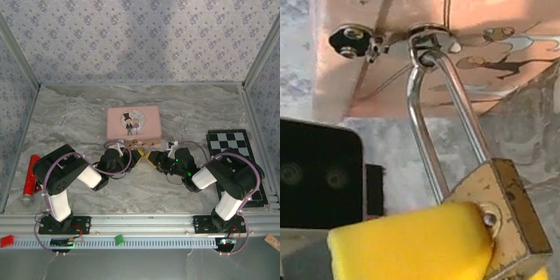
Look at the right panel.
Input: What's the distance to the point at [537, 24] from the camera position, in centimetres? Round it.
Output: 15 cm
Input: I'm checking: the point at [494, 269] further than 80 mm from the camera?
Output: yes
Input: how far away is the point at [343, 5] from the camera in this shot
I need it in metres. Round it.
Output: 0.13 m
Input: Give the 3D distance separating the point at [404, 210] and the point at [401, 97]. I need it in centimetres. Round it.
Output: 27 cm
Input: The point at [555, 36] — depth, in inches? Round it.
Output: 6 in
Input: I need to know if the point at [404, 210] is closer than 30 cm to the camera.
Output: no
